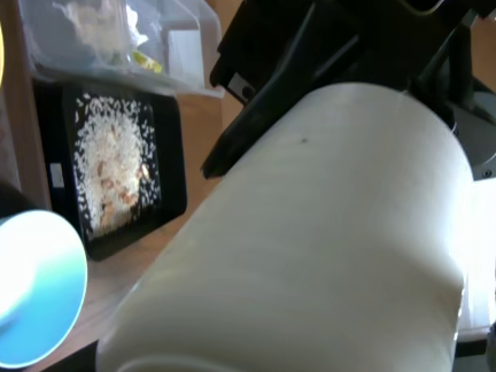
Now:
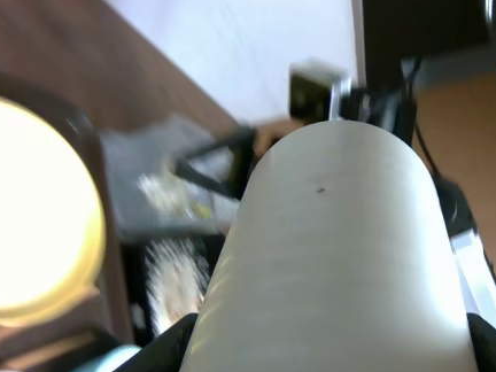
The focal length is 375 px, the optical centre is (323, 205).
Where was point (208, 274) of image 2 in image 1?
[154, 146]
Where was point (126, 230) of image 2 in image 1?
[44, 65]
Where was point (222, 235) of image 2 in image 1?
[174, 101]
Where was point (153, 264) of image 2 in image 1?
[82, 117]
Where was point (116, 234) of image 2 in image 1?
[27, 65]
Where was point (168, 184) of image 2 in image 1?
[107, 19]
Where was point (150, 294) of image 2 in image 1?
[76, 151]
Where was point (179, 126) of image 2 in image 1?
out of view
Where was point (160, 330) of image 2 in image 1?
[87, 195]
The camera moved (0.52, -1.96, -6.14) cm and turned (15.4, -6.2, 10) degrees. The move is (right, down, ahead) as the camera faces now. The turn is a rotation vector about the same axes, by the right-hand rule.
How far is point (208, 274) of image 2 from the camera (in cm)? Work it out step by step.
In image 1: (154, 146)
Lens distortion: small
Without the rotation = (154, 146) rotated by (-15.4, 6.2, -10) degrees = (202, 273)
Disparity in x = 202 - 208 = -6 px, too small to triangulate
Estimated depth ≈ 66.8 cm
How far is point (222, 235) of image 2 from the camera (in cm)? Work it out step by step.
In image 1: (174, 101)
Lens distortion: small
Without the rotation = (174, 101) rotated by (-15.4, 6.2, -10) degrees = (216, 228)
Disparity in y = 228 - 235 = -7 px, too small to triangulate
Estimated depth ≈ 72.3 cm
